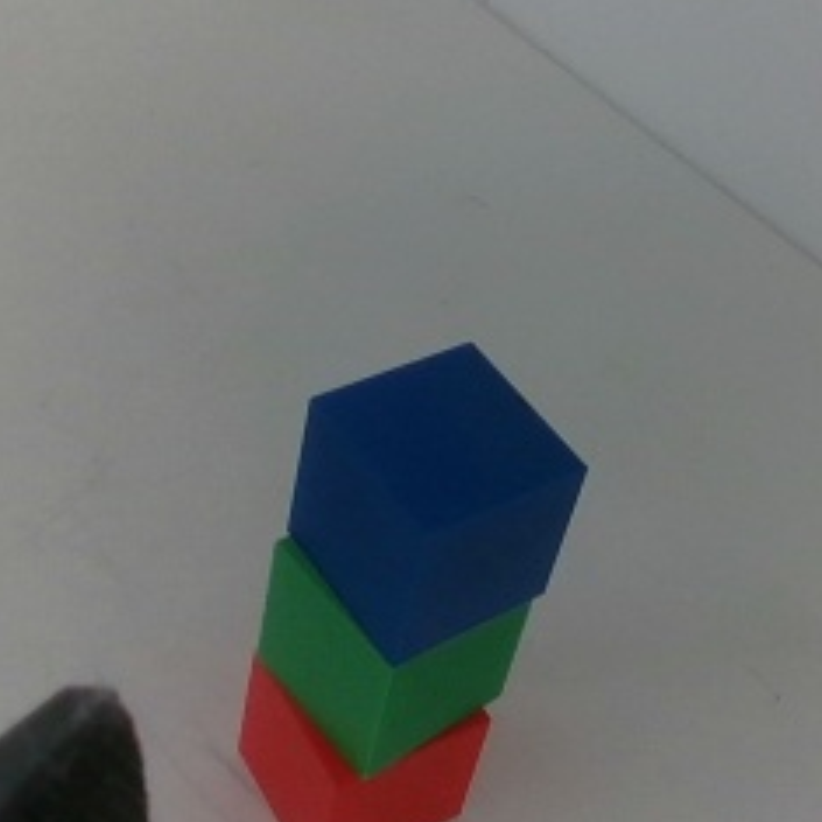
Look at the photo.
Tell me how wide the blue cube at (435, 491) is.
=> 2.7 in
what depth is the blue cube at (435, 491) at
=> 14.4 in
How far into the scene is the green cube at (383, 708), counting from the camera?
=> 15.9 in
